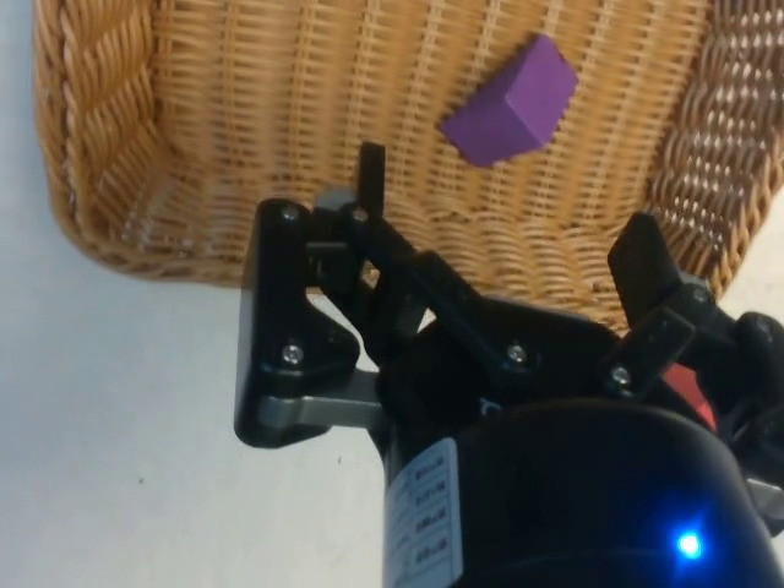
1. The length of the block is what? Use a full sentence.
Physically, the block is about 59 mm in length.
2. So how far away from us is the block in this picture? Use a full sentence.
The distance from the camera to the block comes out to 302 mm.
